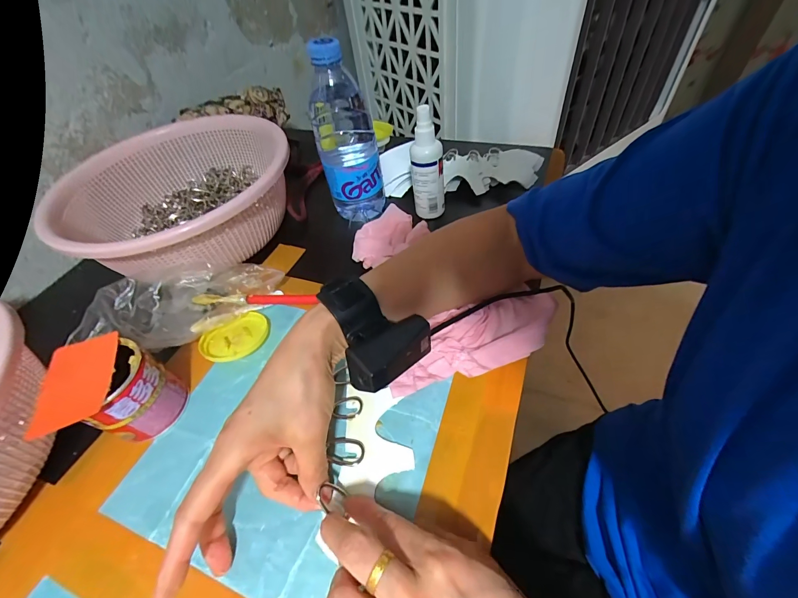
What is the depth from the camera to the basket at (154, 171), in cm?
44.0
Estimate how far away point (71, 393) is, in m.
0.267
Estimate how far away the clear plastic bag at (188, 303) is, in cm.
35.7
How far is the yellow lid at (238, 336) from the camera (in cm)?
35.6
